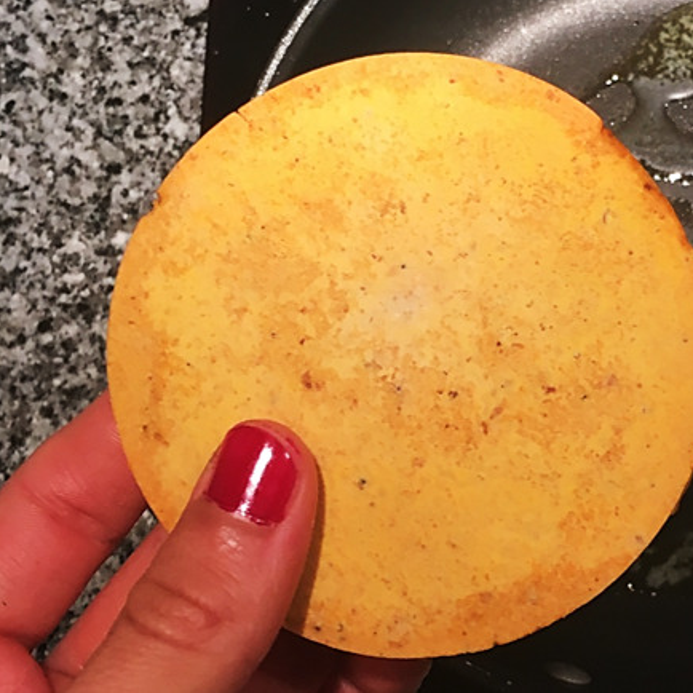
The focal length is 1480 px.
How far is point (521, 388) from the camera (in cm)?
25.2
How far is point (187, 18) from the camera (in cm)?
34.5
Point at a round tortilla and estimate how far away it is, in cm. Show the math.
Location: (425, 342)
Edges: (200, 141), (645, 543)
Size in the image = √((645 − 200)² + (543 − 141)²) = 600 px
Actual size ≈ 10.3 cm
Depth = focal length × actual size ÷ size in the image = 1480 × 10.3 ÷ 600 = 25.4 cm
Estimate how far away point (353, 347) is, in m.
0.255
